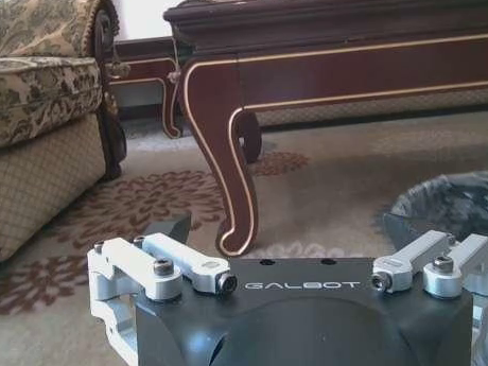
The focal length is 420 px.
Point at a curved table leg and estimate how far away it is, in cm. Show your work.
Location: (212, 99)
Endpoints: (205, 63), (246, 250)
Size in the image = sqrt((246 - 205)^2 + (250 - 63)^2) = 191 px
True size ≈ 39.5 cm
Distance = focal length * true size / size in the image = 420 * 39.5 / 191 = 86.9 cm
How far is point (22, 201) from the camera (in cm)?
92.8
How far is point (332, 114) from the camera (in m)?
1.984
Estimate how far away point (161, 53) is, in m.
1.998
